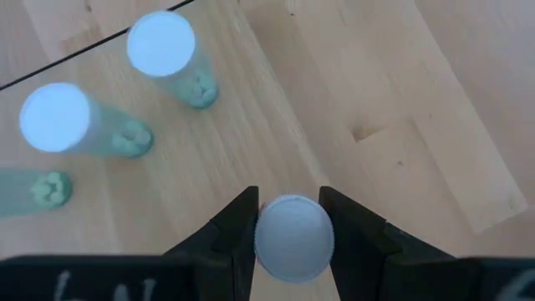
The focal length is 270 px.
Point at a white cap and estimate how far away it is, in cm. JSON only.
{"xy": [294, 234], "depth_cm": 8.5}
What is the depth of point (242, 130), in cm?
16.2
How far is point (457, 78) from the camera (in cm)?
20.9
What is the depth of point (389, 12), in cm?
21.3
